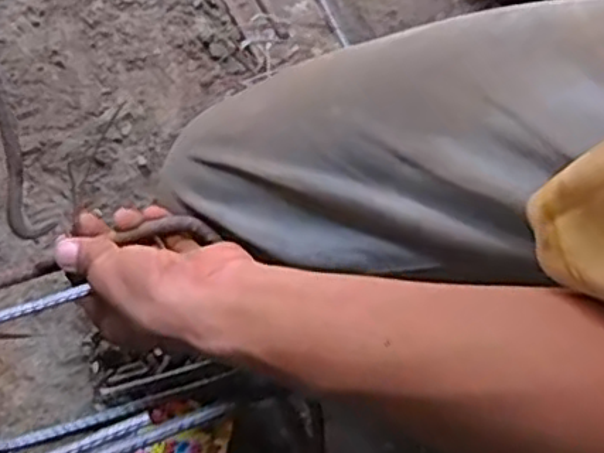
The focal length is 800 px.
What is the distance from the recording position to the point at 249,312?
1.282 feet

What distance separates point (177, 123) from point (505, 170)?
324mm

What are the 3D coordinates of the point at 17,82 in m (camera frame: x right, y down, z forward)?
(-0.244, -0.123, 0.650)

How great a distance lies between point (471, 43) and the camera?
464 mm

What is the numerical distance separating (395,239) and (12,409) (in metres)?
0.268

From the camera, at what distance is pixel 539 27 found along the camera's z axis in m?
0.451

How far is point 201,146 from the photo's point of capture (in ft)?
1.667

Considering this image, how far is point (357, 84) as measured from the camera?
475mm

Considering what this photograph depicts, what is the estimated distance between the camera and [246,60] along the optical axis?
0.709m

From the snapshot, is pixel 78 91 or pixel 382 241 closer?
pixel 382 241

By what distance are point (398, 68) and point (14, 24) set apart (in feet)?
1.302

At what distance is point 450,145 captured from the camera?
0.429 metres

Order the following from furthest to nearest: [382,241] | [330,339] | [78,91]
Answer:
[78,91], [382,241], [330,339]

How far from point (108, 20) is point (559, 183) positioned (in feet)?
1.697

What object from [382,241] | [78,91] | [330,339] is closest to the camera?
[330,339]

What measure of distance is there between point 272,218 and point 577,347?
0.218 m

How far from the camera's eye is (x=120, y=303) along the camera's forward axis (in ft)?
1.411

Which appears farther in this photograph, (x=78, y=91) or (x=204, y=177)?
(x=78, y=91)

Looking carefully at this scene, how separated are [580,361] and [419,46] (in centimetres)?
24.0

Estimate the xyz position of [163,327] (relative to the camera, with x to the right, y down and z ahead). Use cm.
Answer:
(-7.3, 5.3, 41.8)

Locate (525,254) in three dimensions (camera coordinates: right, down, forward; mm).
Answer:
(105, 12, 412)

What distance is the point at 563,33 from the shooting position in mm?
440
